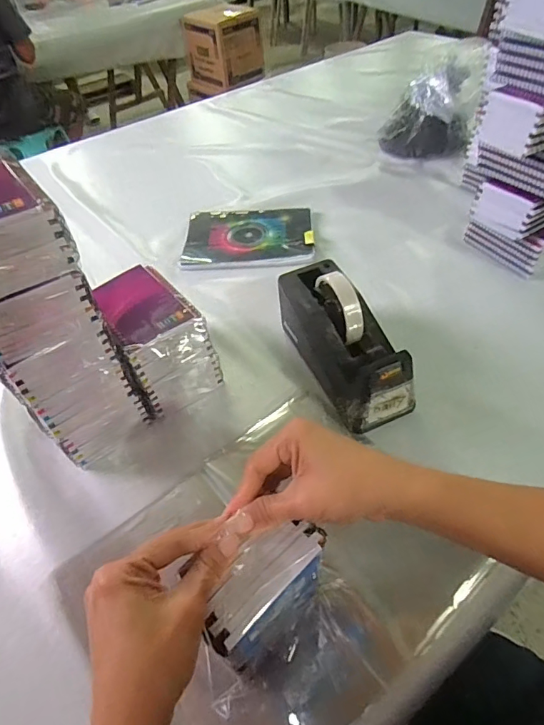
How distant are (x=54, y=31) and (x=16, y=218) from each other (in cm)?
219.9

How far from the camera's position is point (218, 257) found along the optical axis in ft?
2.45

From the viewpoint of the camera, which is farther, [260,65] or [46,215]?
[260,65]

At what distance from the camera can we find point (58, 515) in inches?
18.45

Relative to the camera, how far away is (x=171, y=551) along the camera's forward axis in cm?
27.6

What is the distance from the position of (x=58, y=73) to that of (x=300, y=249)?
208.2 cm

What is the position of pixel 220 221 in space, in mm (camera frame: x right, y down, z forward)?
(-90, -249, 807)

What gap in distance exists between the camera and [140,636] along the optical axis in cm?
23.8

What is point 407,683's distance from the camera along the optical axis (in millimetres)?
353

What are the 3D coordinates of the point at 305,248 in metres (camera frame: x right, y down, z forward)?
(0.054, -0.182, 0.730)

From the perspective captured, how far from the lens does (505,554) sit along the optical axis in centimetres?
29.8

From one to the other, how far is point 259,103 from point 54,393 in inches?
42.99

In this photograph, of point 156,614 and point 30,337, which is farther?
point 30,337

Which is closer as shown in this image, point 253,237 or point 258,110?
point 253,237

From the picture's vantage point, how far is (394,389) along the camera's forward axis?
1.557 feet

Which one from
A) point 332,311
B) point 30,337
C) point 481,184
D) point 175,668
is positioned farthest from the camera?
point 481,184

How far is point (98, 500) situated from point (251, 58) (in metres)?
2.17

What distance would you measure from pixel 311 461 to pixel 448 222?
62.5 cm

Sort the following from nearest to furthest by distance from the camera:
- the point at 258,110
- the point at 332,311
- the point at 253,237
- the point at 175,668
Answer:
the point at 175,668 < the point at 332,311 < the point at 253,237 < the point at 258,110

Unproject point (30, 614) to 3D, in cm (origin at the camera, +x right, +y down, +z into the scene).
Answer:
(-21.3, 22.2, 40.3)

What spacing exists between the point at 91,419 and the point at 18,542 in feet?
0.45

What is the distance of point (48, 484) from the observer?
0.50 metres

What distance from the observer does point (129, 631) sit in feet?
0.79
